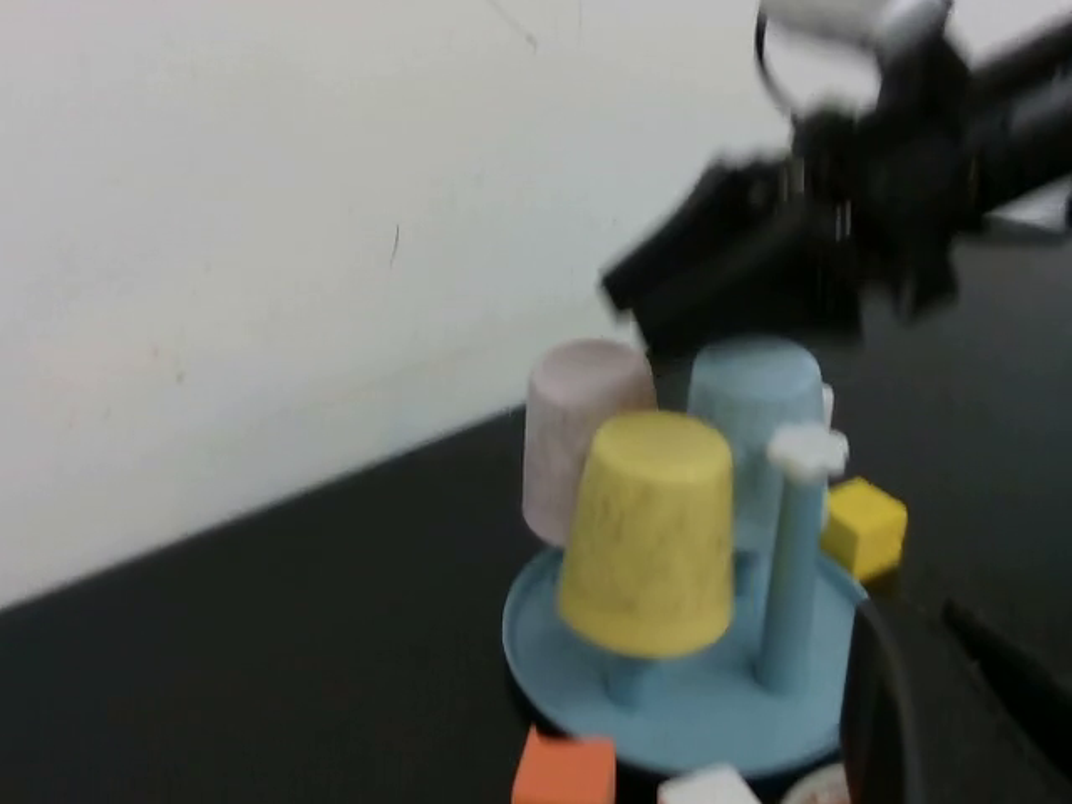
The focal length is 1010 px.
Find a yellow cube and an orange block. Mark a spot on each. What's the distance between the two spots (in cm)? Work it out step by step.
Yellow cube: pixel (868, 520), depth ~ 54.4 cm
Orange block: pixel (560, 771), depth ~ 40.0 cm
Difference across the image ~ 18.9 cm
Depth difference = 54.4 - 40.0 = 14.4 cm
Straight-line distance = sqrt(difference across the image**2 + depth difference**2) = sqrt(18.9**2 + 14.4**2) = 23.8 cm
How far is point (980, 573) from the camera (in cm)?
55.8
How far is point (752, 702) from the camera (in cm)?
47.4
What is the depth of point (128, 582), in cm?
56.5
